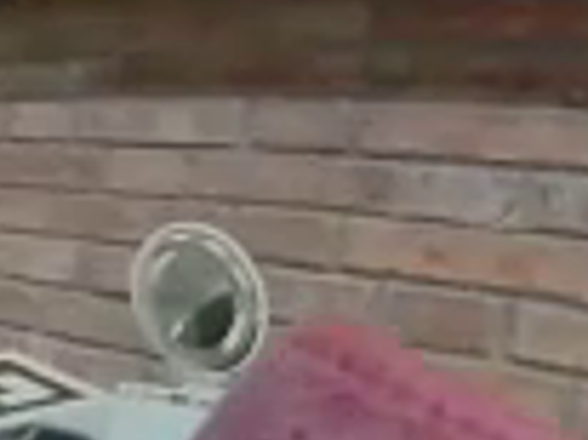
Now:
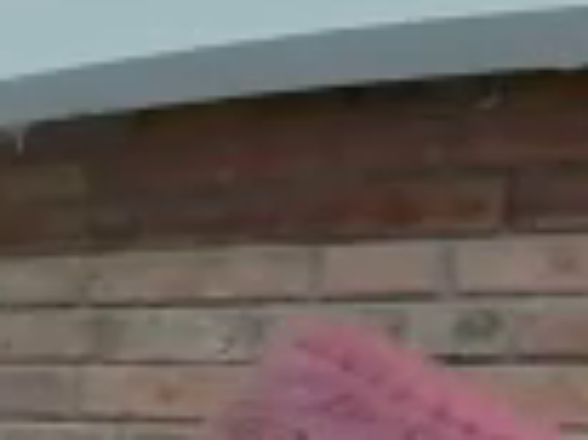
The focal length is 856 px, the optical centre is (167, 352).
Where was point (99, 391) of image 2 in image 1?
[363, 244]
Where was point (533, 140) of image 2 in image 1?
out of view
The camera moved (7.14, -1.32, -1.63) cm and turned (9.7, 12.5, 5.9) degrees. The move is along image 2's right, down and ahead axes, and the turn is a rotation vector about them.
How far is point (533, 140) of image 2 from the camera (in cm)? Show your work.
In image 1: out of view, so can't triangulate
Depth by eye ≈ 73.6 cm
